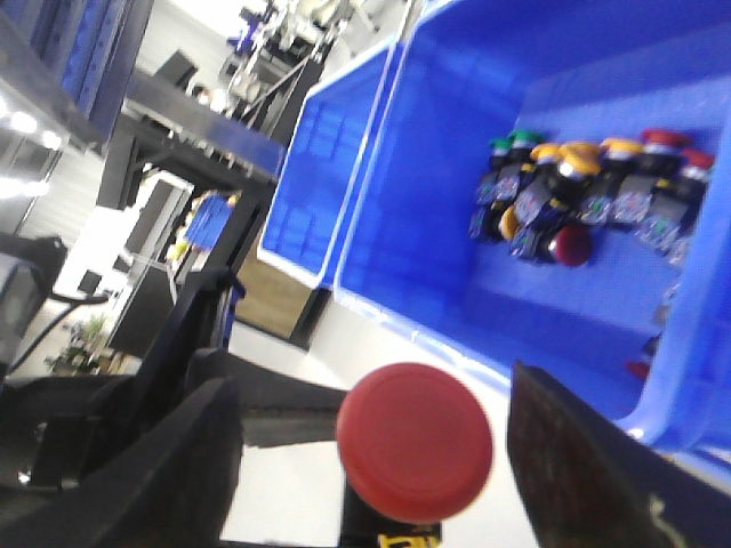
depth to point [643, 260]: 460 millimetres
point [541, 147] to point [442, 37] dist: 166 millimetres
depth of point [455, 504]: 128 millimetres
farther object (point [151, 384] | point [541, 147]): Point [541, 147]
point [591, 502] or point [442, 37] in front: Point [591, 502]
